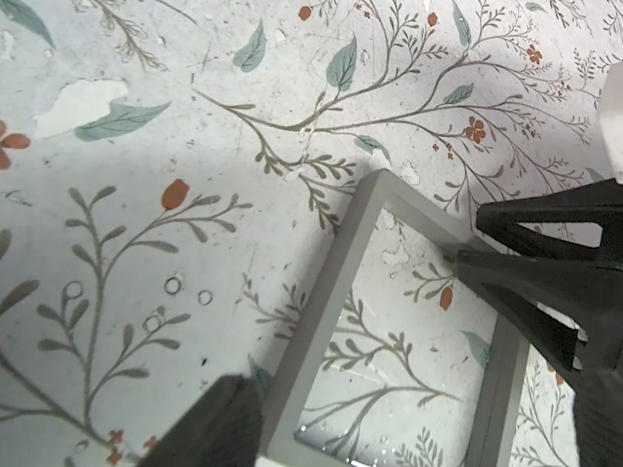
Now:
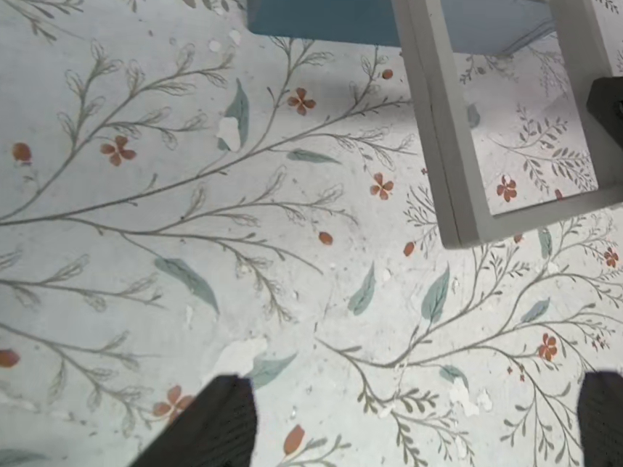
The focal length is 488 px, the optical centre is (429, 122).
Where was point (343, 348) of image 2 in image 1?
[231, 104]
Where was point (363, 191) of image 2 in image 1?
out of view
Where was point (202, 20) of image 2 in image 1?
out of view
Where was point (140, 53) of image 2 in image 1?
out of view
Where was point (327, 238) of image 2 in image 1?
out of view
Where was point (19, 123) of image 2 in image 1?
out of view
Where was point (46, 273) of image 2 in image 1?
out of view
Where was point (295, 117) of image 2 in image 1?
out of view
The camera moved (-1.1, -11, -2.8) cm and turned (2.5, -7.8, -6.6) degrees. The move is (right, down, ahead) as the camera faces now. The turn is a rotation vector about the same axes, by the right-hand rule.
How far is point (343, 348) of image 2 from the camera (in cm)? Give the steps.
Same point in image 1: (231, 104)
Lens distortion: small, but non-square pixels can throw off triangulation
Depth by eye ≈ 24.0 cm
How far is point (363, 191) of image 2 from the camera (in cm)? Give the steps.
Same point in image 1: out of view, so can't triangulate
Depth by eye ≈ 26.6 cm
